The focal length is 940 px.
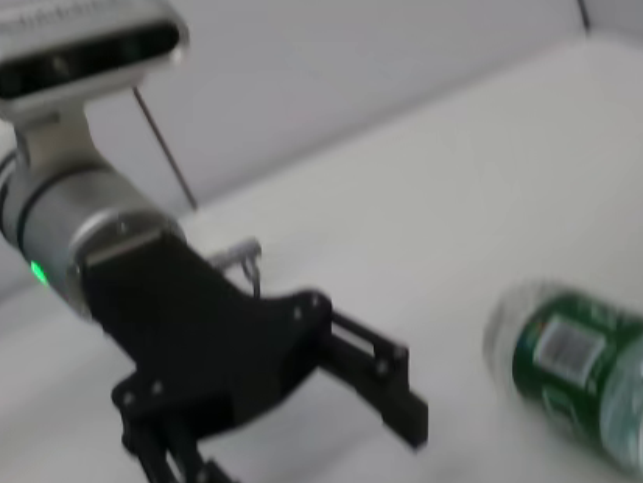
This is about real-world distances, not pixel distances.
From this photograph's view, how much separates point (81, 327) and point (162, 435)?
0.383 metres

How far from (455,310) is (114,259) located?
22.0 centimetres

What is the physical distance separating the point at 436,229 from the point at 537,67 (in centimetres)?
27.3

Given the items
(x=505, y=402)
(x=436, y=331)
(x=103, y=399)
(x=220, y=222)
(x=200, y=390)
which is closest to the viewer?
(x=200, y=390)

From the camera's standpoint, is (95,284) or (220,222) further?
(220,222)

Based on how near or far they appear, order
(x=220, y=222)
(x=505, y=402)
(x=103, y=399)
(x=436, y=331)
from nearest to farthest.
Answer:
(x=505, y=402)
(x=436, y=331)
(x=103, y=399)
(x=220, y=222)

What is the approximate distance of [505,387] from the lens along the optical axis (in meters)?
0.458

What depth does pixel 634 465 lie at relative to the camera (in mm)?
369

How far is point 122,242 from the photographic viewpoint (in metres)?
0.419

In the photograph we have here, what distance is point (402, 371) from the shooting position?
0.373 meters

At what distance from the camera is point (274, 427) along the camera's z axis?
0.520m

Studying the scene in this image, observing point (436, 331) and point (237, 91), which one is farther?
point (237, 91)

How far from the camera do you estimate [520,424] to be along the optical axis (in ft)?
1.468

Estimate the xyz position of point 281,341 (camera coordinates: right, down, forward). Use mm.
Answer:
(-15, 38, 360)

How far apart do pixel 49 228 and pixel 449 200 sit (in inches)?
12.90

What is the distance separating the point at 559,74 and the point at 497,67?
0.081 meters

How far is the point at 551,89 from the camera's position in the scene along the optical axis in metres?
0.788

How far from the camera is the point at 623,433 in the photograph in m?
0.365

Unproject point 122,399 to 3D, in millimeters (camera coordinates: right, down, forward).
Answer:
(-72, 57, 352)

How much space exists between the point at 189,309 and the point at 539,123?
1.430 ft

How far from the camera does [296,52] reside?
832 millimetres

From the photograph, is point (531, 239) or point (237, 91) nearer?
point (531, 239)

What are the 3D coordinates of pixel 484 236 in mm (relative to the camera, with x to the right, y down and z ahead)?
(107, -3, 613)
